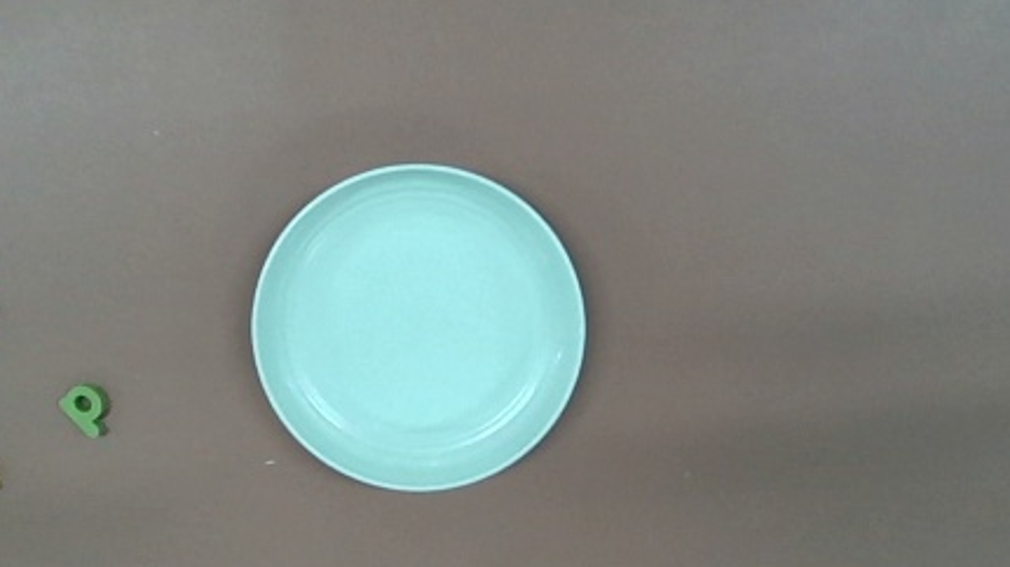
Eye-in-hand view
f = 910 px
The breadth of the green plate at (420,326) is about 20.0 cm.
